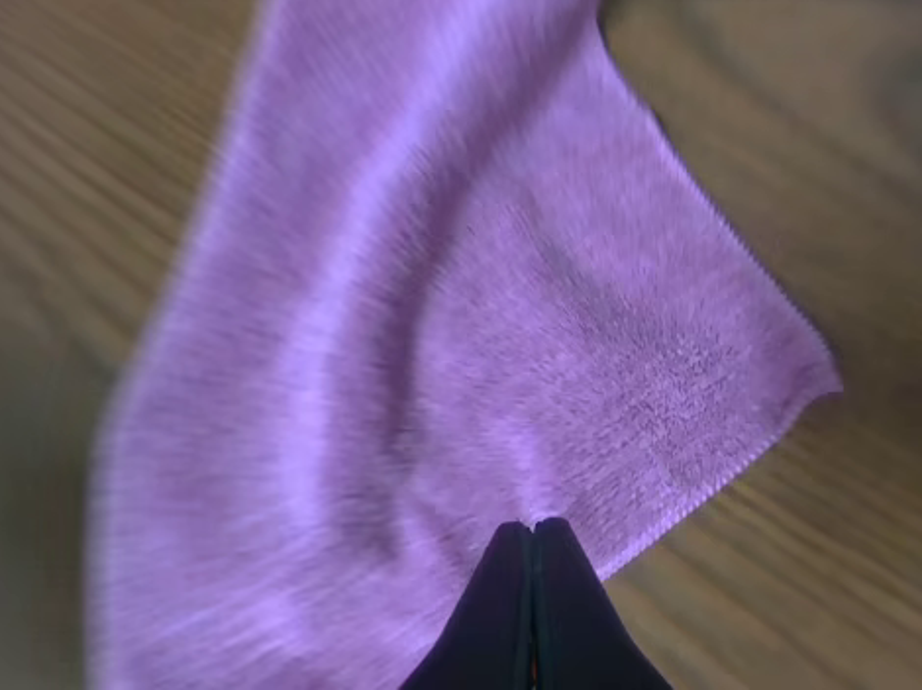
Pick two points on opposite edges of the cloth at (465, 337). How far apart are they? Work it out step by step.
True span ≈ 24.8 cm
Edges: (148, 337), (817, 337)
Span in pixels = 817 − 148 = 669 px
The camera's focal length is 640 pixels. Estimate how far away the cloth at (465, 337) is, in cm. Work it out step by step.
Distance = focal length × true span ÷ span in pixels = 640 × 24.8 ÷ 669 = 23.7 cm
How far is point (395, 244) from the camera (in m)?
0.241
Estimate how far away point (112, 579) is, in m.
0.230
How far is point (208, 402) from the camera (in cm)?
23.8
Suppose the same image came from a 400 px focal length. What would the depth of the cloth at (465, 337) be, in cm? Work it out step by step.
Distance = focal length × true span ÷ span in pixels = 400 × 24.8 ÷ 669 = 14.8 cm
